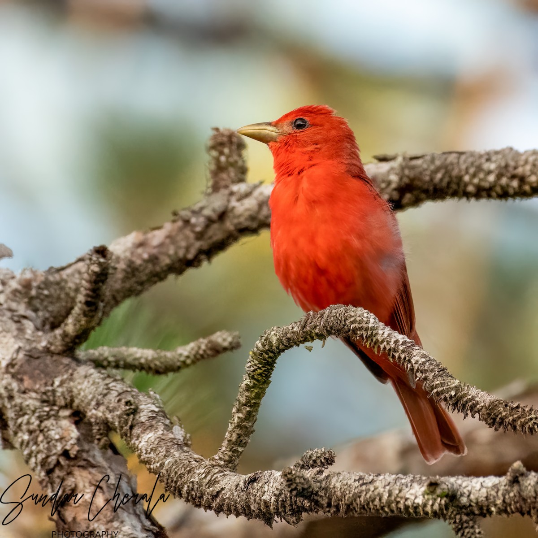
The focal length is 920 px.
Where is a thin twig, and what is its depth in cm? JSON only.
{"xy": [163, 357], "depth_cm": 38.4}
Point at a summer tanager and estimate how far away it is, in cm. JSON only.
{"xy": [344, 248], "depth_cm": 36.8}
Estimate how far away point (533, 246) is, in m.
0.474
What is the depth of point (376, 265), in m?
0.369
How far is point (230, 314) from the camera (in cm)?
46.5
